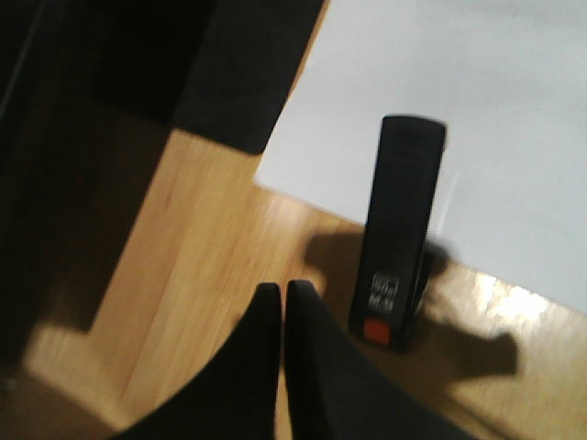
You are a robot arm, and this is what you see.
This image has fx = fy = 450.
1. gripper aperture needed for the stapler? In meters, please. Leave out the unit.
0.032
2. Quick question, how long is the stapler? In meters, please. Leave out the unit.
0.127
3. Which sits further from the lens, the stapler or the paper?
paper
